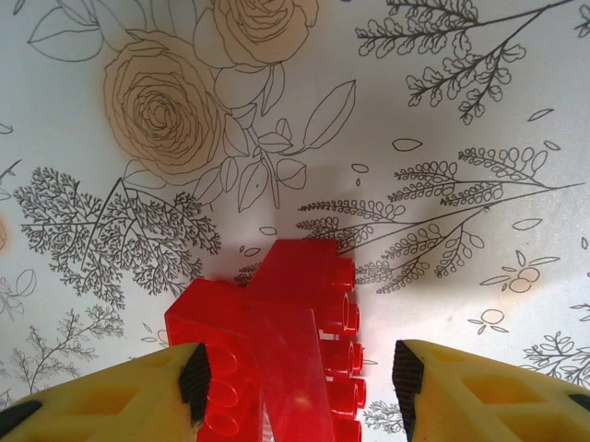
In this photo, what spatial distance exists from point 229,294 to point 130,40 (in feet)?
0.255

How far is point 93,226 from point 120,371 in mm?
74

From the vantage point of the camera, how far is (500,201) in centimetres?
9.0

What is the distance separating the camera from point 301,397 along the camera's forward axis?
9.3cm

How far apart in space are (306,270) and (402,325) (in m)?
0.042

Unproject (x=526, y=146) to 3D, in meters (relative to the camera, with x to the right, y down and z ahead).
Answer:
(0.054, -0.017, 0.083)

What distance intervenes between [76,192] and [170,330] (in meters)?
0.061

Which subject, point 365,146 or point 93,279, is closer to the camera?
point 365,146

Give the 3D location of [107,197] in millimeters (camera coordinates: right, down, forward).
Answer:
(-65, -8, 123)

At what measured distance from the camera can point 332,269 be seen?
0.316 feet

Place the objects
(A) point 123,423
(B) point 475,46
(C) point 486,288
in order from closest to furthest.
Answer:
(A) point 123,423 < (B) point 475,46 < (C) point 486,288

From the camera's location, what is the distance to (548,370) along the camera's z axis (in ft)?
0.352

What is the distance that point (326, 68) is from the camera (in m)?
0.087

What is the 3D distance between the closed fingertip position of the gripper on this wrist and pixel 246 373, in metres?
0.026

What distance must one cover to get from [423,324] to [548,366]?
38 mm

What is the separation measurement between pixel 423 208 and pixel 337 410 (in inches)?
2.34

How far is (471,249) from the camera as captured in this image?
9.7 cm

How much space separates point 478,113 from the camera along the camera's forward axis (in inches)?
3.27

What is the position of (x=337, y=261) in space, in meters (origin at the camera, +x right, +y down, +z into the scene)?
(0.011, 0.011, 0.100)

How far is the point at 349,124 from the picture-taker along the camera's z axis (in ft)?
0.300

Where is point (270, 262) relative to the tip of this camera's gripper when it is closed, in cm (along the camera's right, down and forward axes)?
(-0.9, -2.4, 0.5)

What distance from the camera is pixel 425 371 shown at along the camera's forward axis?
0.241 ft

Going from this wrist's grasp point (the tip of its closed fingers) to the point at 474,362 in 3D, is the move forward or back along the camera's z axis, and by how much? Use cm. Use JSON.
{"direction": "back", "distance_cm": 1.8}

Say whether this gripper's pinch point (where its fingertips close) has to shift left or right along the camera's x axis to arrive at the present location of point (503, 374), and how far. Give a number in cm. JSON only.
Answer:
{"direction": "right", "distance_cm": 3.9}

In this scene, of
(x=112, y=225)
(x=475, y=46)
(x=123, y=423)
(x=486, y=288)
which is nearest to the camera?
(x=123, y=423)

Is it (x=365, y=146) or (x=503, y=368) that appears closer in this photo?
(x=503, y=368)
